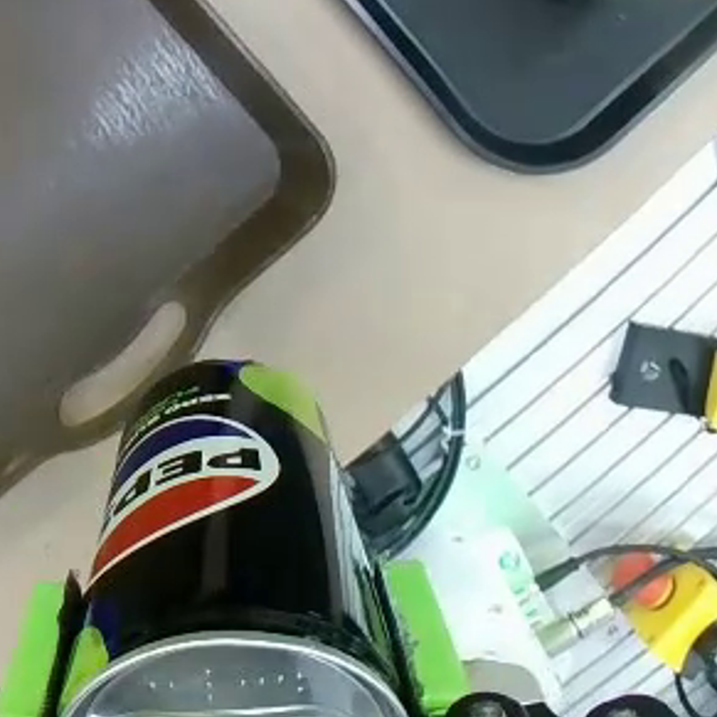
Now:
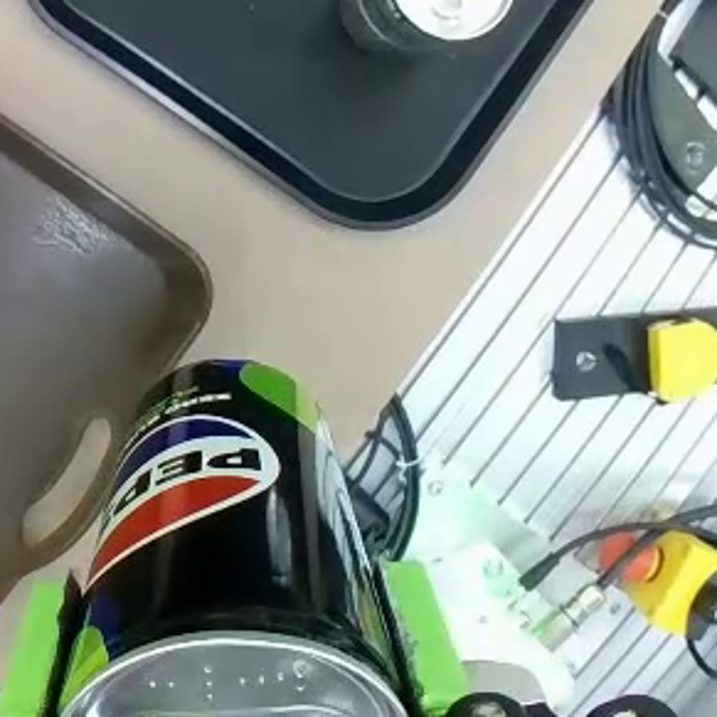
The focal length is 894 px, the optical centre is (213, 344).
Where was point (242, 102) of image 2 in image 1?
[407, 2]
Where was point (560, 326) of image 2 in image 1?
[633, 328]
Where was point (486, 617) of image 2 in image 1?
[500, 606]
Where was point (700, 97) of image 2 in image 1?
out of view
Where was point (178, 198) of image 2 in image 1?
[316, 84]
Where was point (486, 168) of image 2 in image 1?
[630, 138]
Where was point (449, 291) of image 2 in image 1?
[565, 254]
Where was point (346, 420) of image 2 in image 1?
[429, 363]
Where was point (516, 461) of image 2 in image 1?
[555, 456]
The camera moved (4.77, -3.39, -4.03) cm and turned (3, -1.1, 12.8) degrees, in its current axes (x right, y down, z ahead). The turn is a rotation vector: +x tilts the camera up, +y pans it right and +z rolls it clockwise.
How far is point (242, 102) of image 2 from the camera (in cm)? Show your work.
In image 1: (407, 2)
Lens distortion: too large to triangulate
Depth by eye ≈ 43.5 cm
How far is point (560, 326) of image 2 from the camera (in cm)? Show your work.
In image 1: (633, 328)
Lens distortion: too large to triangulate
Depth by eye ≈ 62.8 cm
